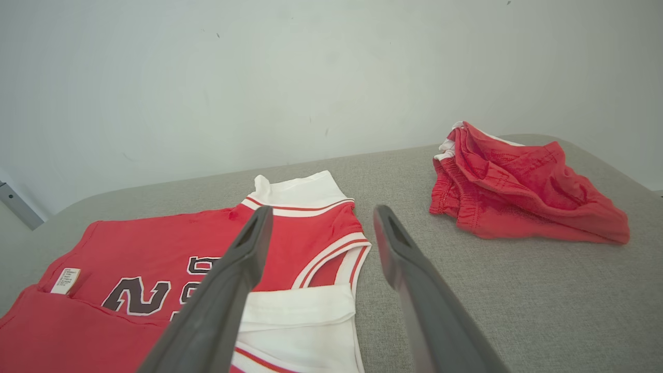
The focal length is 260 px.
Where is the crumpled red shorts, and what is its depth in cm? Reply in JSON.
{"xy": [517, 191], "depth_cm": 22.5}
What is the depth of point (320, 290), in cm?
22.1
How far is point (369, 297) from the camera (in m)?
0.223
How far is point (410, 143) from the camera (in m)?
0.598
